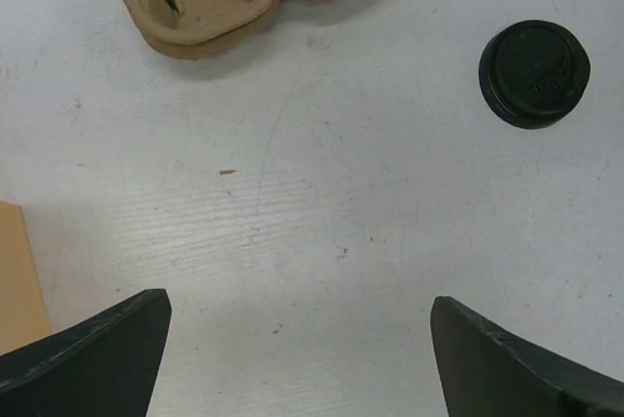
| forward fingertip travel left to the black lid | 293 millimetres |
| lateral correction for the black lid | Right by 183 millimetres |
